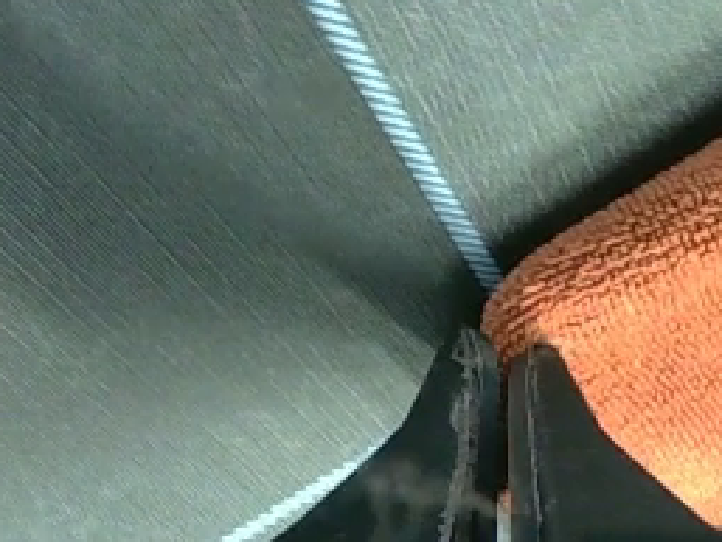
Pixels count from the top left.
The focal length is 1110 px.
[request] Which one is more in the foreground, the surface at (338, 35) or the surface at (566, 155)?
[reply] the surface at (338, 35)
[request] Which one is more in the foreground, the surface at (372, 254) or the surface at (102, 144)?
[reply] the surface at (102, 144)
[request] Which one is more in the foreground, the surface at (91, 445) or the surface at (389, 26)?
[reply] the surface at (389, 26)
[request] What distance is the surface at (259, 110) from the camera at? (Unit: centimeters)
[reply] 12.2 cm
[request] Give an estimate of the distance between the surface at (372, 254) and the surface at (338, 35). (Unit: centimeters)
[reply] 3.2 cm
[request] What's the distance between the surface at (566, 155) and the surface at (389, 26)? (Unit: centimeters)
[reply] 3.2 cm
